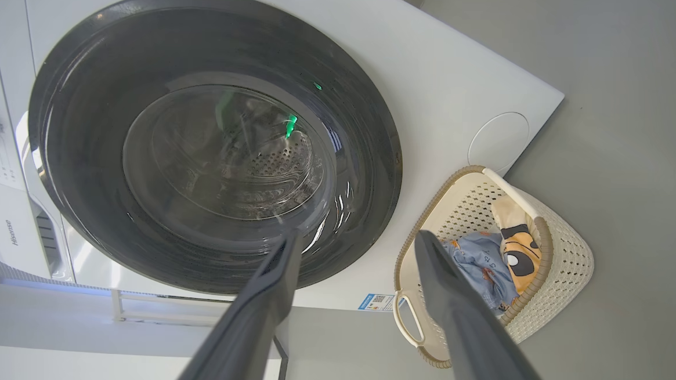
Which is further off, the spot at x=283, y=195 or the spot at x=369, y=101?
The spot at x=283, y=195.
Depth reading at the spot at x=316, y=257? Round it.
Roughly 51 cm.
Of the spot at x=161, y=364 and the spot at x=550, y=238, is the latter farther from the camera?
No.
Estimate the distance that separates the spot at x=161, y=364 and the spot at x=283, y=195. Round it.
Roughly 168 cm.
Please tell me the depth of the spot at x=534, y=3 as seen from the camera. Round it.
Roughly 53 cm.
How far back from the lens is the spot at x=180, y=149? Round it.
Roughly 43 cm.
